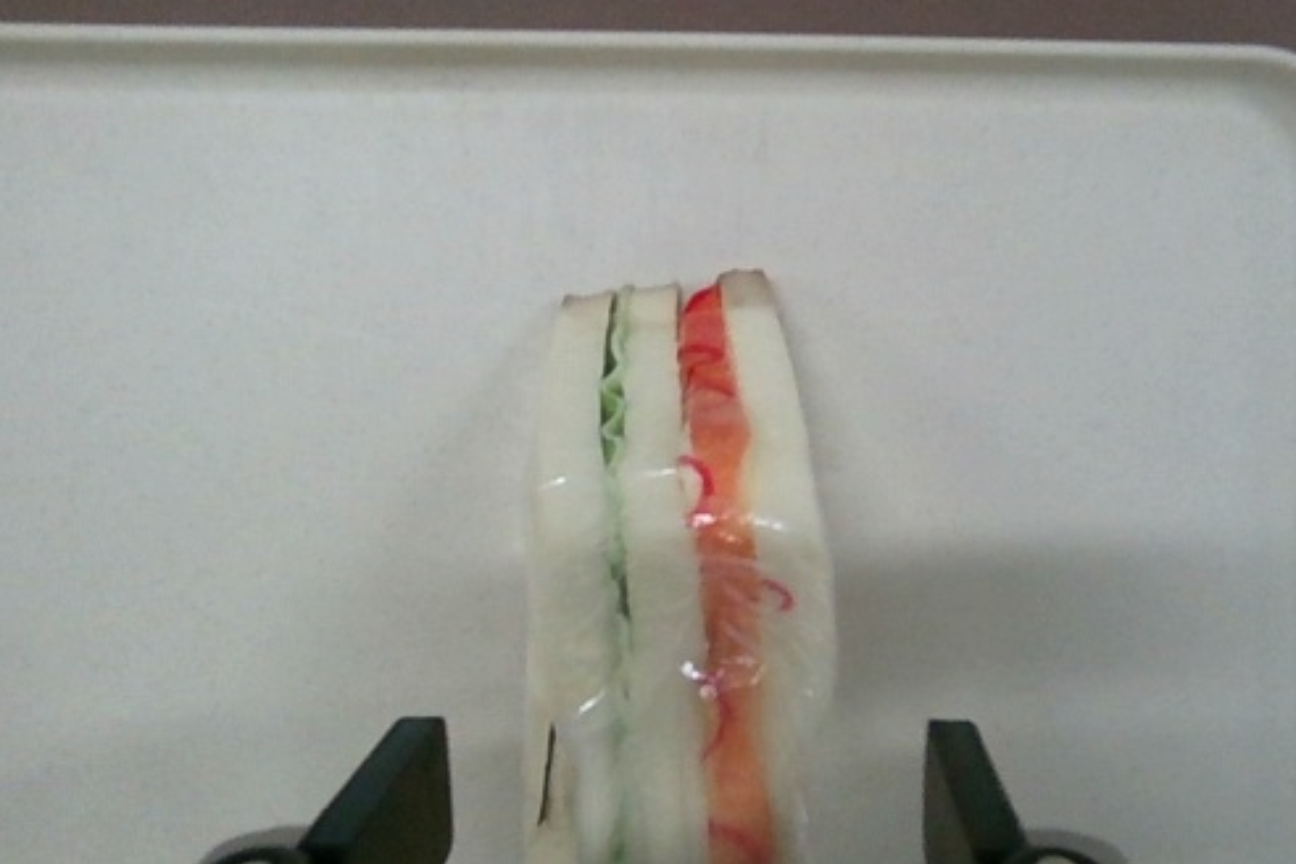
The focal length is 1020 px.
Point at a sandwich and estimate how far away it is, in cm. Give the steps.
Position in the image: (678, 702)
Endpoints: (527, 654), (833, 661)
Span in the image = √((833 − 527)² + (661 − 654)²) = 306 px
Actual span ≈ 4.7 cm
Distance = focal length × actual span / span in the image = 1020 × 4.7 / 306 = 15.7 cm
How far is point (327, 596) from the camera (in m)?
0.22
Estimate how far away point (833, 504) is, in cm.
23.3
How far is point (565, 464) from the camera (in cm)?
16.7
